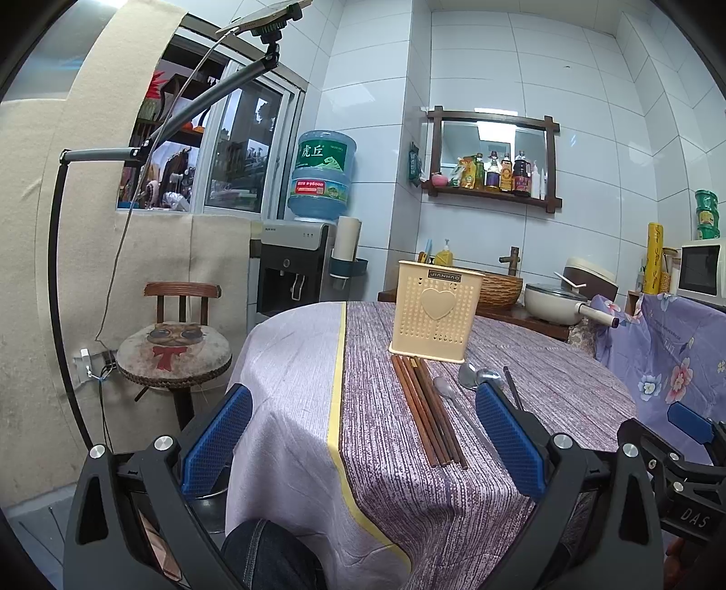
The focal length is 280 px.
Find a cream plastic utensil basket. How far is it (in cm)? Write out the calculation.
Location: (437, 300)
Edge pixels: (396, 307), (473, 318)
Size in the image = sqrt((473 - 396)**2 + (318 - 307)**2) = 78 px
Real size ~ 12.8 cm
Distance = focal length * real size / size in the image = 280 * 12.8 / 78 = 45.9 cm
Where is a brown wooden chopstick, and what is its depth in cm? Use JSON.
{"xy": [399, 369], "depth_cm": 38.9}
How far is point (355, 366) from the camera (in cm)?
39.0
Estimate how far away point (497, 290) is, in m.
0.976
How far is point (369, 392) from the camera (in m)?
0.323
